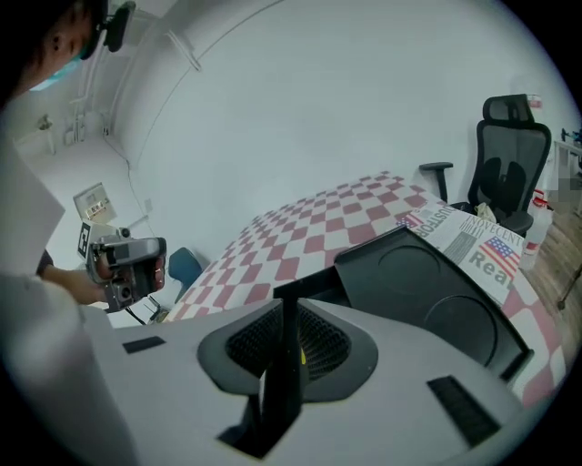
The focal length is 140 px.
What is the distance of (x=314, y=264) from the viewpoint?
34.1cm

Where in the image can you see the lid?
[427,291]

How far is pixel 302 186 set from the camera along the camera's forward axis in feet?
2.944

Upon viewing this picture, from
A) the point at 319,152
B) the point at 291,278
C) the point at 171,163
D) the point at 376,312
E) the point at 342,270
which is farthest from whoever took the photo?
the point at 171,163

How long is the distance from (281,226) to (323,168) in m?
0.463

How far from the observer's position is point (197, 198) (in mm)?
1178

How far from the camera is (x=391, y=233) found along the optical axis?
19.7cm

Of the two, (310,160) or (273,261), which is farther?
(310,160)

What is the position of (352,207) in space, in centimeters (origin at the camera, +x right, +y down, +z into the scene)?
(24.2, -9.5, 50.7)

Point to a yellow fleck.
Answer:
(303,357)

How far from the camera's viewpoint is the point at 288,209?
870 mm

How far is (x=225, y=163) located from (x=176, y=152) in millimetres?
604

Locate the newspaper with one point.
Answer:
[468, 241]

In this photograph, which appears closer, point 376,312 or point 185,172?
point 376,312

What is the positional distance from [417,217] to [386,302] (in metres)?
0.245

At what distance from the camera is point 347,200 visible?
0.580 metres

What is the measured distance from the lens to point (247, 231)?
87.9cm

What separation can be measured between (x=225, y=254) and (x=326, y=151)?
0.835 meters

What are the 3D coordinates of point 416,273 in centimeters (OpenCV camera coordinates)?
(15.8, 5.3, 13.3)

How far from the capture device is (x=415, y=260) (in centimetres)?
14.7
